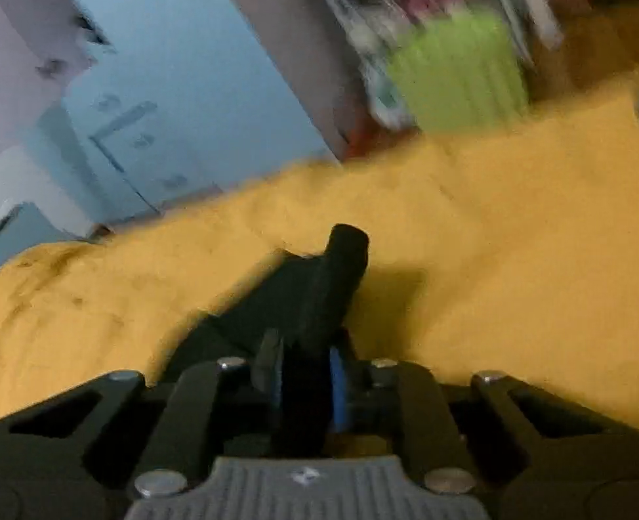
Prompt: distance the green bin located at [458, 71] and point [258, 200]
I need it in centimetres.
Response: About 79.8 cm.

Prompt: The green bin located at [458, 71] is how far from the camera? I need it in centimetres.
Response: Roughly 95.9 cm from the viewpoint.

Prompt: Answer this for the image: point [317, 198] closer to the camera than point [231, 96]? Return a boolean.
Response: true

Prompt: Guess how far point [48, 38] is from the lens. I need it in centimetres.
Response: Somewhere near 141.3 cm.

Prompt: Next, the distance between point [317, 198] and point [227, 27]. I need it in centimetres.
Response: The distance is about 100.9 cm.

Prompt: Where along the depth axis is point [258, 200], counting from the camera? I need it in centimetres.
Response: Roughly 32.9 cm from the viewpoint.

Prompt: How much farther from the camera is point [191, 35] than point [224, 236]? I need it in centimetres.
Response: 82.3 cm farther.

